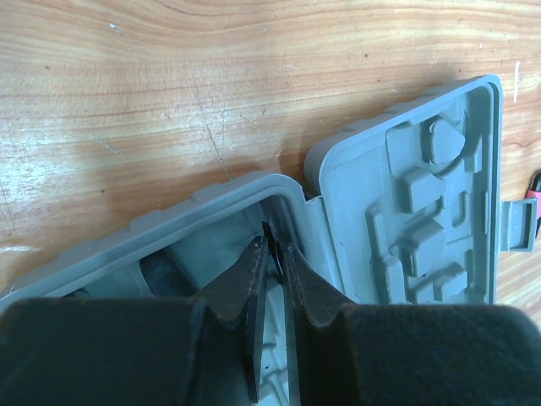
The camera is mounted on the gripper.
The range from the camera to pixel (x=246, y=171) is 15.0 cm.
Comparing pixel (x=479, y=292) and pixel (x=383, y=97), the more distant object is pixel (x=479, y=292).
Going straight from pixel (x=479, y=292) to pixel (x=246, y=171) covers 20.7 cm.
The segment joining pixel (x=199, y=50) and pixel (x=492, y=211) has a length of 19.7 cm.
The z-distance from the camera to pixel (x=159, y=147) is 13.0 cm.
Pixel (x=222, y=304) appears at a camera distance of 7.6 cm.
